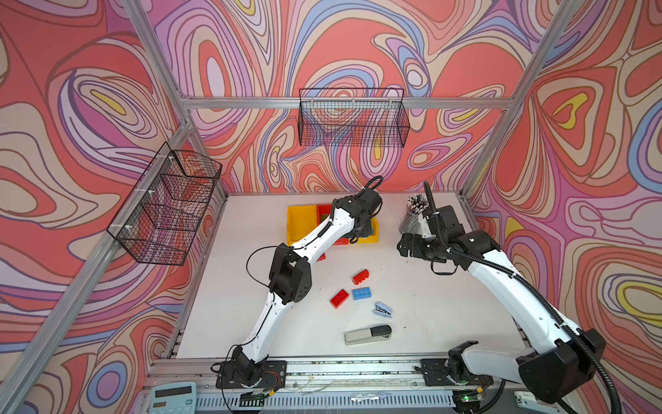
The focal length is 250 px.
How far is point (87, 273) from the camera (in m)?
0.557
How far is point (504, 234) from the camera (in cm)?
99.4
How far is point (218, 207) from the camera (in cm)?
124.4
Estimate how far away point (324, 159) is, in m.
1.156
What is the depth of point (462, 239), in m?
0.534
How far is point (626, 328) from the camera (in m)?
0.579
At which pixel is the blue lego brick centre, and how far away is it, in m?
(357, 294), 0.896 m
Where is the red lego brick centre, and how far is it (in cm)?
(337, 301), 88.6 cm
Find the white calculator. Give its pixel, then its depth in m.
(167, 398), 0.693 m
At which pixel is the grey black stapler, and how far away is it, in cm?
(377, 333), 77.7 cm
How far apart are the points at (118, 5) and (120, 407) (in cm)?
106.6
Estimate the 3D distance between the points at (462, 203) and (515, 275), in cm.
85.2
